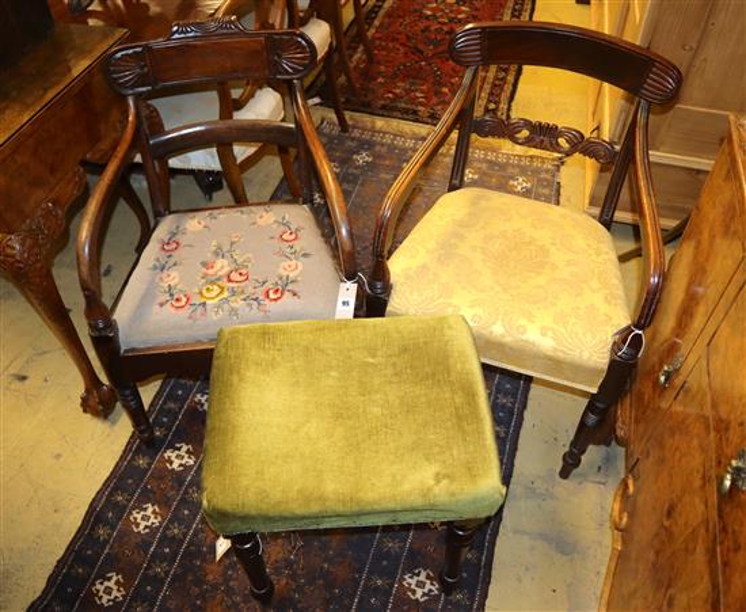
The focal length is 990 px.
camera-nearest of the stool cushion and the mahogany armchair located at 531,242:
The stool cushion.
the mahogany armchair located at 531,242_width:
0.56 m.
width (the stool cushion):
0.48 m.
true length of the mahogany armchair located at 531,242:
0.90 m.
